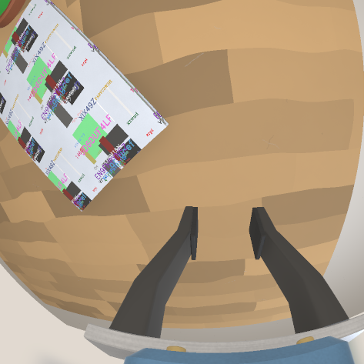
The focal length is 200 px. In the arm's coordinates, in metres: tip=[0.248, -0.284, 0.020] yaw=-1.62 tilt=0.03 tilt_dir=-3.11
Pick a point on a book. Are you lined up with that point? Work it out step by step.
Book: pixel (69, 104)
Going straight down, the gripper lands at: (218, 162)
Offset right in the picture: about -0.145 m
Offset up in the picture: about 0.069 m
Picture right, in the arm's axes = (cos(yaw), sin(yaw)) = (cos(-1.62), sin(-1.62)) = (-0.049, -0.999)
Picture up, in the arm's axes = (-sin(yaw), cos(yaw)) = (0.999, -0.049)
Move = offset right * picture right + offset up * picture up = -0.145 * (-0.049, -0.999) + 0.069 * (0.999, -0.049) = (0.076, 0.141) m
Target = tip + move = (0.248, -0.284) + (0.076, 0.141) = (0.324, -0.143) m
Length of the move = sqrt(0.076^2 + 0.141^2) = 0.160 m
Lined up (within 0.02 m)? 0.160 >= 0.02, so no
